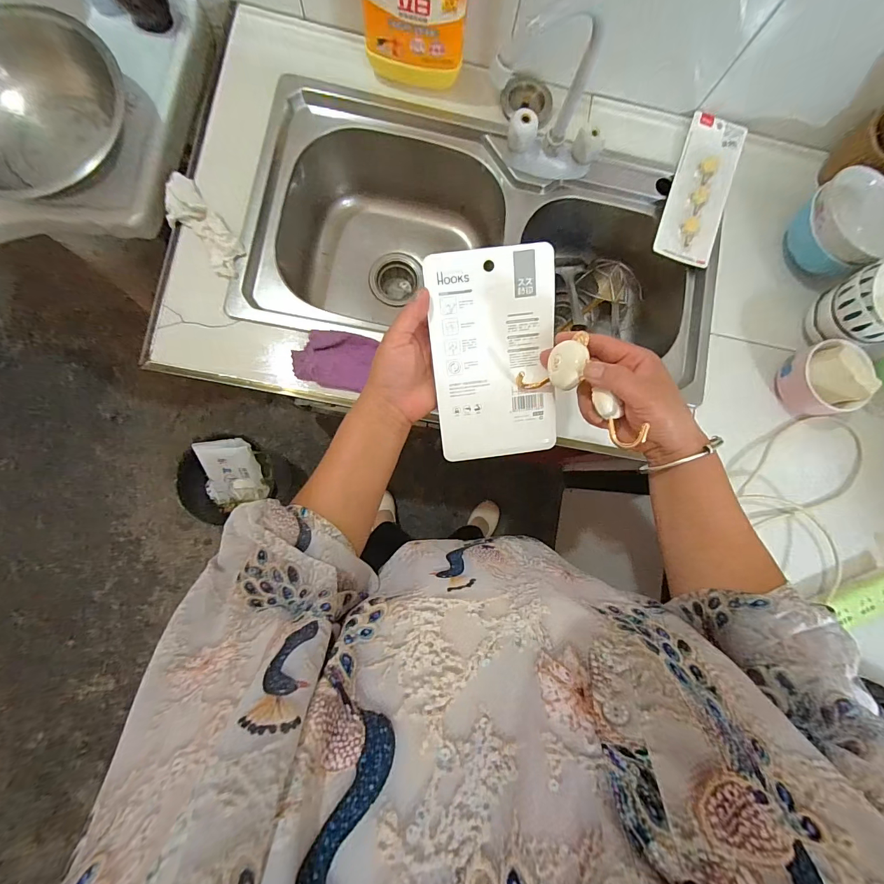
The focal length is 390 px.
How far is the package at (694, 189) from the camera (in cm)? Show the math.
Endpoints: (720, 118), (677, 262)
Physical span ≈ 25.0 cm
Span in pixels = √((720 − 677)² + (262 − 118)²) = 150 px
Distance from the camera = focal length × physical span / span in pixels = 390 × 25.0 / 150 = 65.0 cm
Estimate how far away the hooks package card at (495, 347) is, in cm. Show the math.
Endpoints: (487, 247), (509, 455)
Physical span ≈ 20.5 cm
Span in pixels = √((509 − 487)² + (455 − 247)²) = 209 px
Distance from the camera = focal length × physical span / span in pixels = 390 × 20.5 / 209 = 38.3 cm
